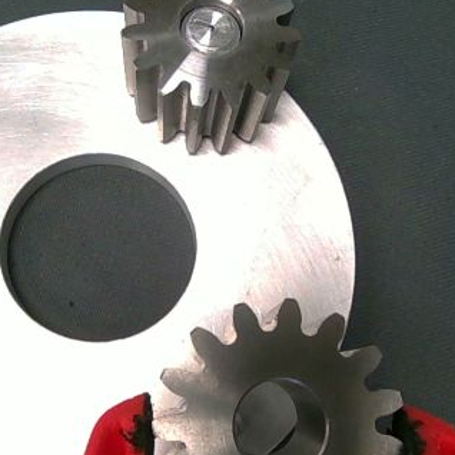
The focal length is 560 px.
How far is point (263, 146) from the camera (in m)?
0.15
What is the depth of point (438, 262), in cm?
15.8
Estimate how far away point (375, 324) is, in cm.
15.3
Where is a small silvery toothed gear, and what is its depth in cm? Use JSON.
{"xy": [211, 45], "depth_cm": 12.5}
